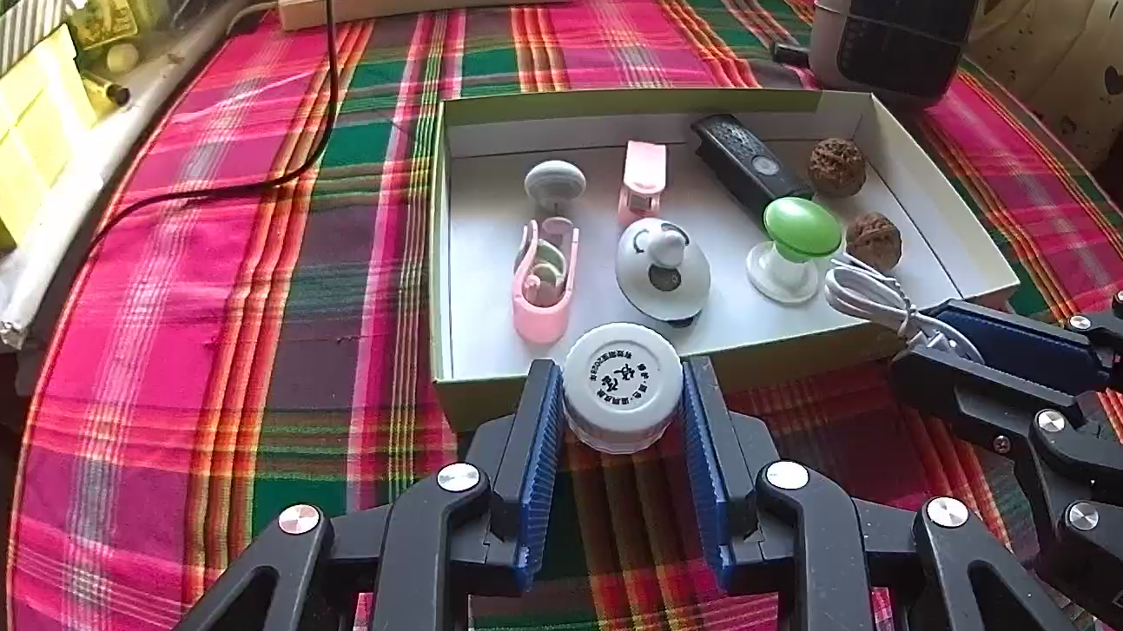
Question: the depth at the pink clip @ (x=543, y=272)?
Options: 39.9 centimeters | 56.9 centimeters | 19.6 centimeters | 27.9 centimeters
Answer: 19.6 centimeters

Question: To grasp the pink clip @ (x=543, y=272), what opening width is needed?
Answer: 2.1 centimeters

